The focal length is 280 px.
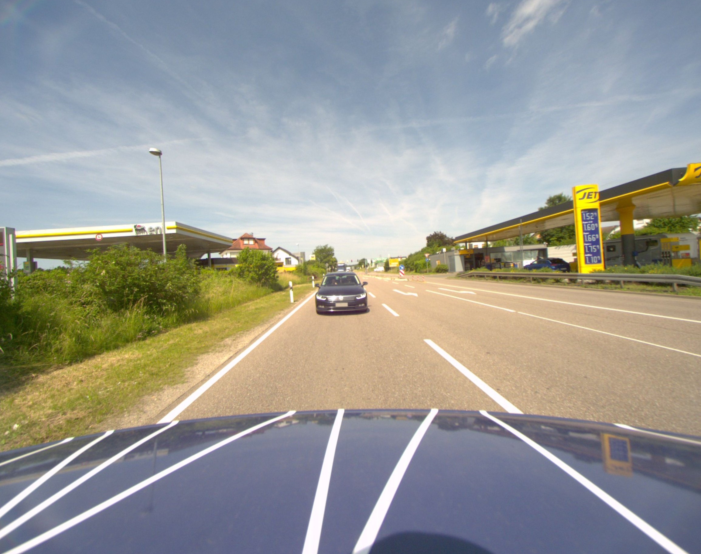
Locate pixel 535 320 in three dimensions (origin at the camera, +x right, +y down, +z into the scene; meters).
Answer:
(5.15, 1.22, 7.95)

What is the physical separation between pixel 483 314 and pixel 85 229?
3083 centimetres

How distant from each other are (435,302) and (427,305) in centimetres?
94

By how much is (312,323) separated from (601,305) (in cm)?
1031

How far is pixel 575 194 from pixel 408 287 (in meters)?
12.1

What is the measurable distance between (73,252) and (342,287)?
39275 mm

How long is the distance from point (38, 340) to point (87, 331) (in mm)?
863

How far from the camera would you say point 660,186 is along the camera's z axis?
1555 centimetres

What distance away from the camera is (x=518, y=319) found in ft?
27.1

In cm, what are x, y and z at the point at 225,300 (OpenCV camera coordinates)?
(-596, 109, 1289)

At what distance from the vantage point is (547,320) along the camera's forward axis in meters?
8.04

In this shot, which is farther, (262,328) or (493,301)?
(493,301)

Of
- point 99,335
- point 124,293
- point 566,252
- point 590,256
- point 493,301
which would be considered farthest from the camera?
point 566,252

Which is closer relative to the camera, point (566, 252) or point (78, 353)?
point (78, 353)

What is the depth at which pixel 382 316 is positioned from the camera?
9.57 meters

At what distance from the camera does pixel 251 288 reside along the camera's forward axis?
55.8 feet

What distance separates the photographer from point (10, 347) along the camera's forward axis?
4897 mm

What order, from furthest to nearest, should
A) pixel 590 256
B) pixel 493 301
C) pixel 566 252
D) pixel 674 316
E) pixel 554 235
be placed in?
pixel 554 235 → pixel 566 252 → pixel 590 256 → pixel 493 301 → pixel 674 316

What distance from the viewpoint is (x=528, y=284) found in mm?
19015

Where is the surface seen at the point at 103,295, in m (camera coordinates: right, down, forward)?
(-6.26, 0.45, 6.78)

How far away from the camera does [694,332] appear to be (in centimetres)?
626

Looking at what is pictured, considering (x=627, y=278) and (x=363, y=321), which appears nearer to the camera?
(x=363, y=321)

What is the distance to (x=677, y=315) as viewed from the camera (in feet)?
26.5
